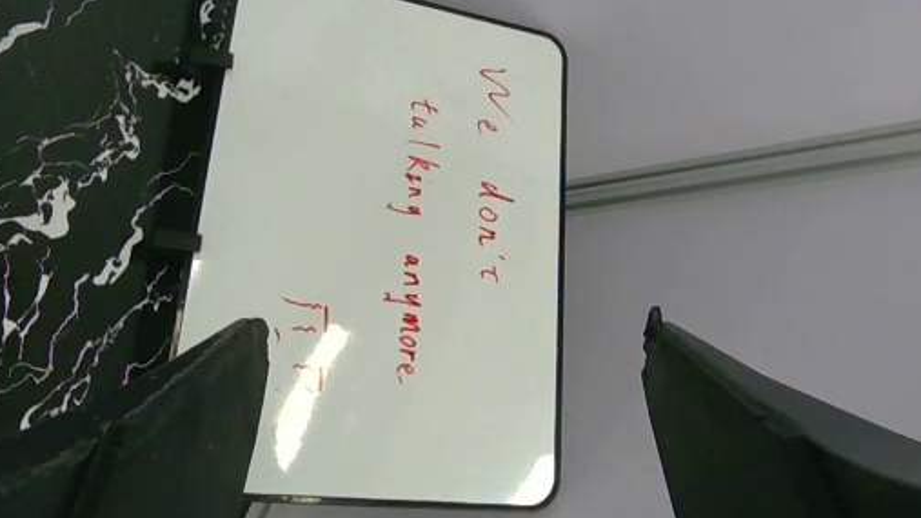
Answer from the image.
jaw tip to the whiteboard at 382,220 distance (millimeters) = 418
